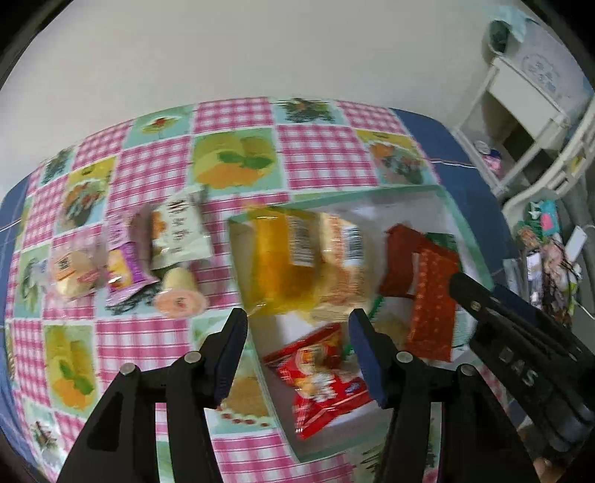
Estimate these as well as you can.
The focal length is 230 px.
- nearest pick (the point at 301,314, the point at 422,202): the point at 301,314
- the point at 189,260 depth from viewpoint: 20.7cm
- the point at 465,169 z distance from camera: 35.7cm
